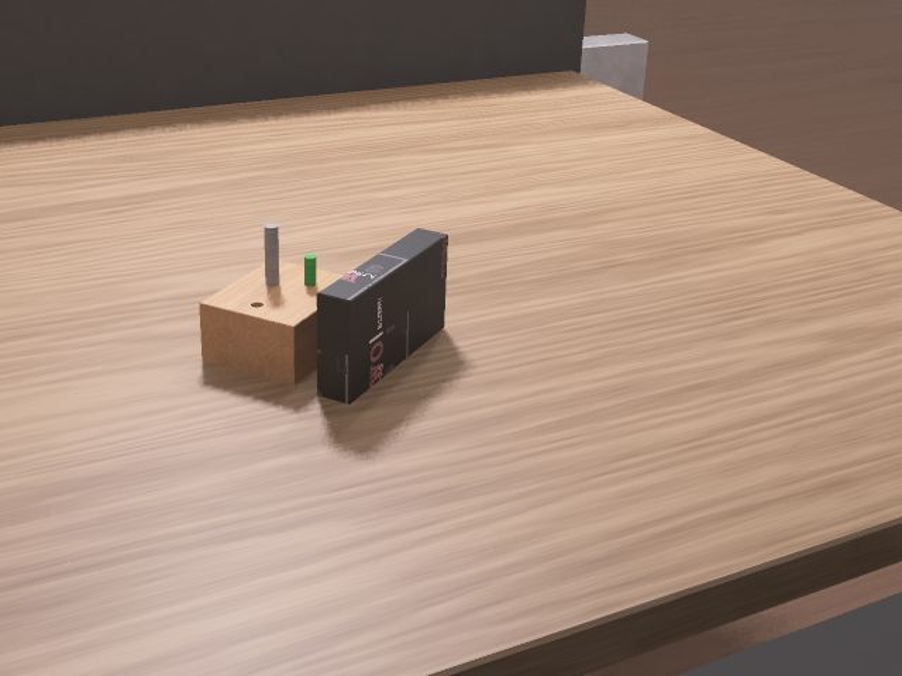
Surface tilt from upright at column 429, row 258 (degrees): 1 deg
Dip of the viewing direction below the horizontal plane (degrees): 26 deg
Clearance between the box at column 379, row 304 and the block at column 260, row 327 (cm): 1.8 cm
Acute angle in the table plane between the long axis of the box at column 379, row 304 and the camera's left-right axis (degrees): 63 deg
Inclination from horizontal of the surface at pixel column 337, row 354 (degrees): 90 deg
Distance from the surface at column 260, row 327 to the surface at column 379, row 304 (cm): 7.1 cm
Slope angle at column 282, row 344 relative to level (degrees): 90 deg
